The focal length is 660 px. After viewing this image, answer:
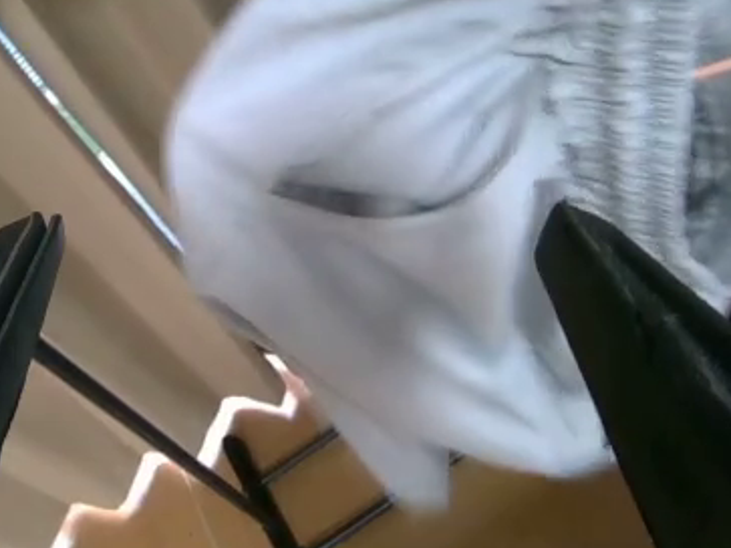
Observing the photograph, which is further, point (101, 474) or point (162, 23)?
point (101, 474)

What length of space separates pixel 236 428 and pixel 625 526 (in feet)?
2.271

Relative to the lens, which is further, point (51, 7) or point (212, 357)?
point (212, 357)

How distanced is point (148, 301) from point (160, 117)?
324mm

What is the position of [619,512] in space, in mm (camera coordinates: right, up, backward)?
(373, -361, -1082)

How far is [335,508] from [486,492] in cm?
26.2

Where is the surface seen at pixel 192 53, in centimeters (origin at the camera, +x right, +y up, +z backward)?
(-22.0, 27.9, -80.2)

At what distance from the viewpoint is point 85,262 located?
908mm

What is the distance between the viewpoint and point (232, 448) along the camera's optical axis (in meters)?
1.289

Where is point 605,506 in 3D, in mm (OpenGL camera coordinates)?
(357, -357, -1095)

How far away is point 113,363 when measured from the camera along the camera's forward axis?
3.436ft

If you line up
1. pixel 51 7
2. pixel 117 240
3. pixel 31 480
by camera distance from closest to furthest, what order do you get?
pixel 51 7
pixel 117 240
pixel 31 480

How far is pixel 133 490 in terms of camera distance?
1289 mm

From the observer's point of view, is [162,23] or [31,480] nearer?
[162,23]

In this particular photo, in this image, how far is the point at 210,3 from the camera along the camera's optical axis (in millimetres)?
780

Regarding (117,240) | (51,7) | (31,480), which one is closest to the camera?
(51,7)

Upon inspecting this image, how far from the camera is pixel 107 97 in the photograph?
762 millimetres

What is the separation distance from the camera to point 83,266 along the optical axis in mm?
909

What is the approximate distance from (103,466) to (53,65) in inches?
32.43

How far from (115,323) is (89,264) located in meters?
0.131

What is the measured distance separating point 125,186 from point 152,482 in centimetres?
71.2

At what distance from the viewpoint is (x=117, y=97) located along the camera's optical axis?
770mm

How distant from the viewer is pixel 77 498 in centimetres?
126.3
